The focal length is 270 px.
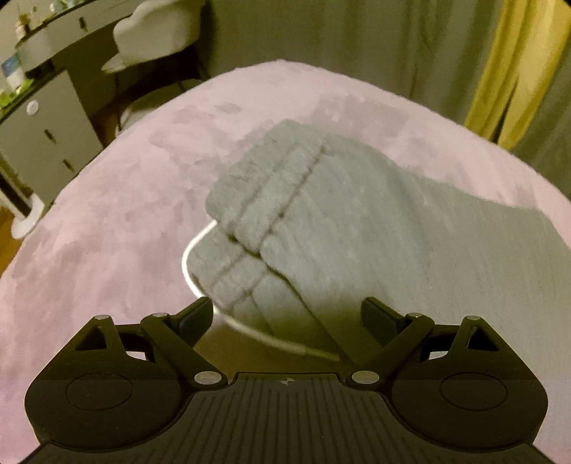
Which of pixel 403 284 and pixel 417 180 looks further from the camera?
pixel 417 180

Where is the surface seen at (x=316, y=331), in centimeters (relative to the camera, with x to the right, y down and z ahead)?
(1.9, 6.1, 16.9)

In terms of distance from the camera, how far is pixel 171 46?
2.595 ft

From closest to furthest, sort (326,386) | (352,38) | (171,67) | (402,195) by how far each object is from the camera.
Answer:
(326,386)
(402,195)
(352,38)
(171,67)

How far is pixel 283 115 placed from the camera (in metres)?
0.32

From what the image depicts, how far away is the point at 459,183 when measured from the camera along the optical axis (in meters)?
0.27

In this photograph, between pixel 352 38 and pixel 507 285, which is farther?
pixel 352 38

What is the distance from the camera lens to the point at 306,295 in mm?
171

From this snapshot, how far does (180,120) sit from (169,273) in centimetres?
22.0

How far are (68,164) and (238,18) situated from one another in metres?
0.98

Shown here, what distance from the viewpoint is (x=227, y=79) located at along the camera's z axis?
386mm

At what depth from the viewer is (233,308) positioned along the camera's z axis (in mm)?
177

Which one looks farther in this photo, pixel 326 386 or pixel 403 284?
pixel 403 284

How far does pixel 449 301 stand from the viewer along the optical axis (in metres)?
0.19

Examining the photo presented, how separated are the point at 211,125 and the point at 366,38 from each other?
2.741ft

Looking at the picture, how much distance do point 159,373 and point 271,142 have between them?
17.8 centimetres

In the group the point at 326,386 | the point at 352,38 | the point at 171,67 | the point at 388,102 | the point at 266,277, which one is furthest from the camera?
the point at 171,67

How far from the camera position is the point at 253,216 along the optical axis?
17.3cm

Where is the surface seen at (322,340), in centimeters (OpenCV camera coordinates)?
(2.3, 6.7, 16.7)

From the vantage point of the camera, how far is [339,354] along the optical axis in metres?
0.16

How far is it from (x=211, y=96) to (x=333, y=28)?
0.77 metres

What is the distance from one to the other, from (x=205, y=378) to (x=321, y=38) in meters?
1.13

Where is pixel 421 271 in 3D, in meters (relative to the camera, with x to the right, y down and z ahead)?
(0.114, 0.027, 0.206)
